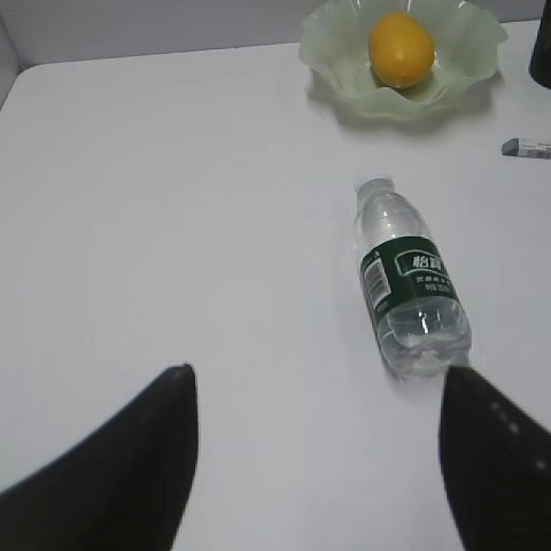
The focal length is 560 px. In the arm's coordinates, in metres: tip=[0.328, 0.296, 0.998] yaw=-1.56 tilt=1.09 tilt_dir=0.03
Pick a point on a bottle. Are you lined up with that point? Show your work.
Bottle: pixel (417, 315)
Going straight down, the gripper lands: below the image
Error right in the image ≈ 0.063 m
Error up in the image ≈ 0.158 m
Image right, in the arm's axes = (cos(yaw), sin(yaw)) = (cos(-1.56), sin(-1.56)) = (0.011, -1.000)
Image up, in the arm's axes = (-sin(yaw), cos(yaw)) = (1.000, 0.011)
Move = error right × image right + error up × image up = 0.063 × (0.011, -1.000) + 0.158 × (1.000, 0.011) = (0.159, -0.061) m
Goal = tip + move = (0.328, 0.296) + (0.159, -0.061) = (0.487, 0.235) m
Distance to move = √(0.159² + (-0.061)²) = 0.170 m
Lined up (within 0.02 m)? 0.170 ≥ 0.02, so no
